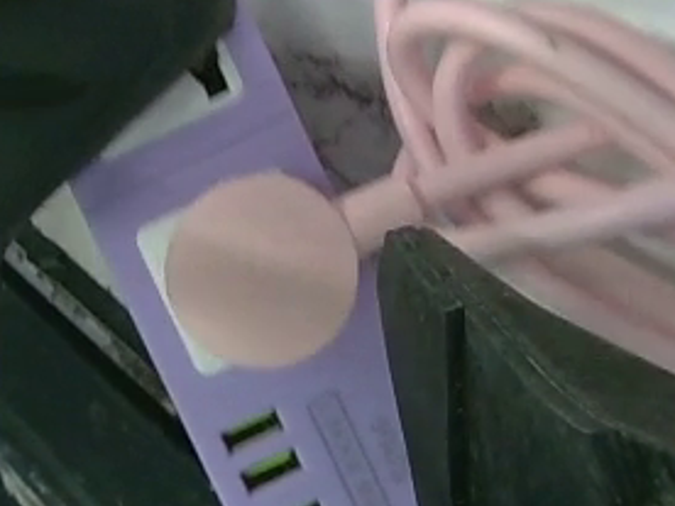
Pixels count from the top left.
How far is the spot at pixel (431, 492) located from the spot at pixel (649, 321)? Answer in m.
Roughly 0.081 m in a straight line.

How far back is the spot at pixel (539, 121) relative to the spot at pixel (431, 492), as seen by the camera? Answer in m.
My estimate is 0.082 m.

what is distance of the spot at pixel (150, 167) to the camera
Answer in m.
Roughly 0.193 m.

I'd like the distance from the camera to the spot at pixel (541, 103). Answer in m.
Somewhere near 0.207 m.

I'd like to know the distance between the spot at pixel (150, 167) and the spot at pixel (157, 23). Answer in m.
Around 0.030 m.

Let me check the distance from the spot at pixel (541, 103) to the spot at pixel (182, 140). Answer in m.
I get 0.076 m.

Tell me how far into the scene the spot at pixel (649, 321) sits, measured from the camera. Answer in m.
Somewhere near 0.192 m.

